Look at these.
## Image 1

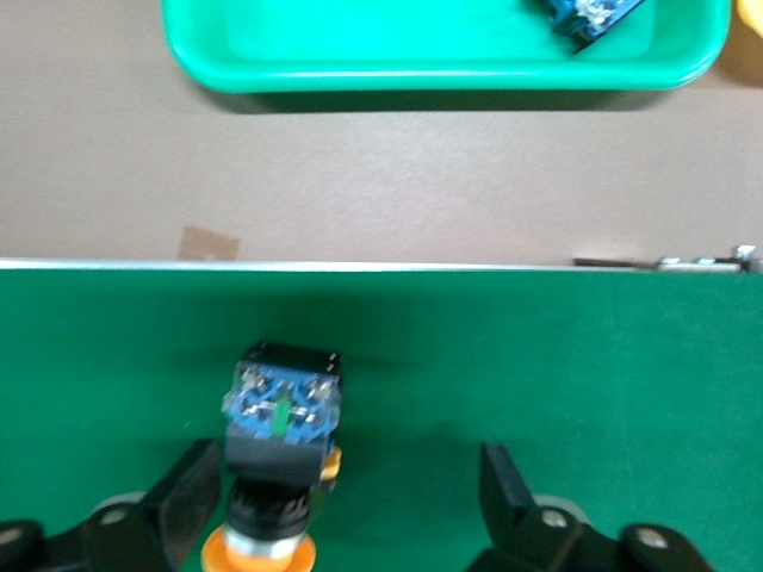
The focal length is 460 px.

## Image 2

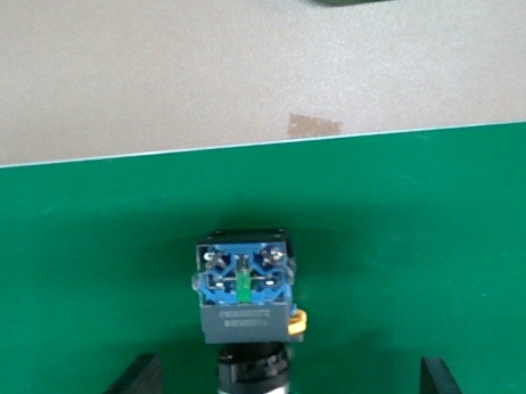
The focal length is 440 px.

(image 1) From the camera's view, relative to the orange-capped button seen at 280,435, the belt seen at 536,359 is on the right.
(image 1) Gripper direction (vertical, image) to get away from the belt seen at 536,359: down.
